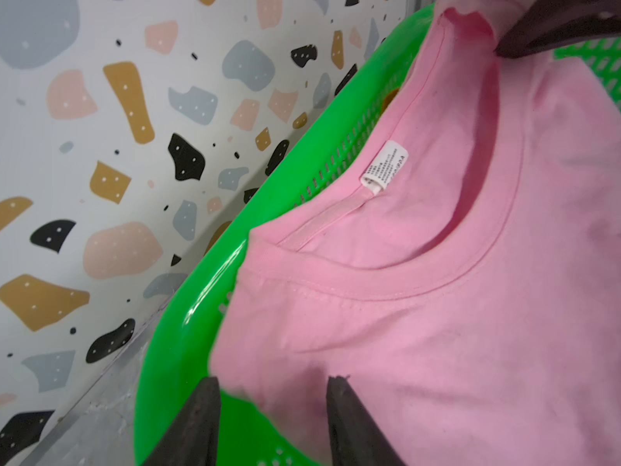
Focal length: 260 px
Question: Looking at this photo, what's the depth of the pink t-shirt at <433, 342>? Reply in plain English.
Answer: 11.0 cm or so.

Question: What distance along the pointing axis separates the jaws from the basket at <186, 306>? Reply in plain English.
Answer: Around 3.9 cm forward.

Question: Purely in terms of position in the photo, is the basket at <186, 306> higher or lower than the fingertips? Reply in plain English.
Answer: The basket at <186, 306> is higher in the photo.

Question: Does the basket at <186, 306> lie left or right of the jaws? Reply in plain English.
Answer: That's left.

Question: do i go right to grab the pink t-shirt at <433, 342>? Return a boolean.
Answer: true

